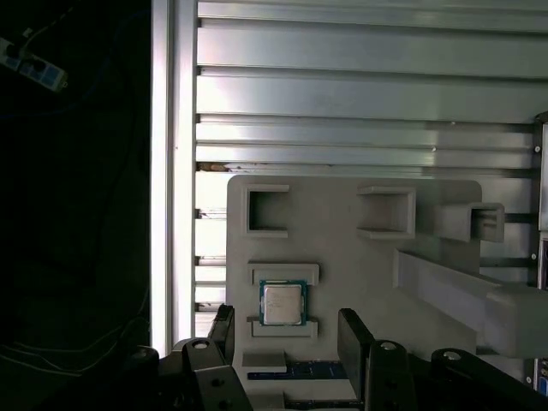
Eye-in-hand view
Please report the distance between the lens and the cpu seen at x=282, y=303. Its depth is about 27.1 centimeters.
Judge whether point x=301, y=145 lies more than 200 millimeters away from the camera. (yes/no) Yes
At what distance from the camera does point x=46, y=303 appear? 111.4 centimeters.
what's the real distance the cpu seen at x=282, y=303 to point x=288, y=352 Somewhere around 4.8 centimeters.
